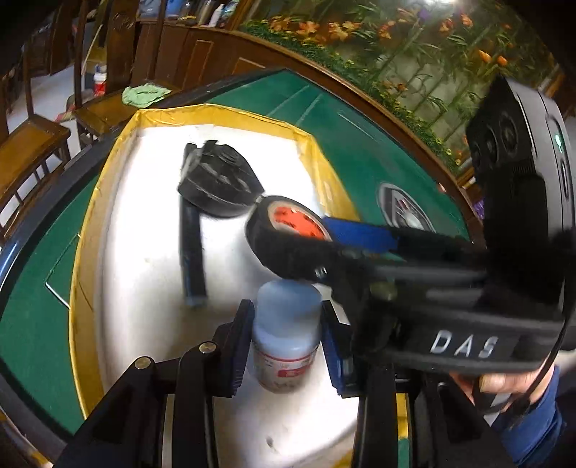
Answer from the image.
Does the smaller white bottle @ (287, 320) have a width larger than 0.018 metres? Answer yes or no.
Yes

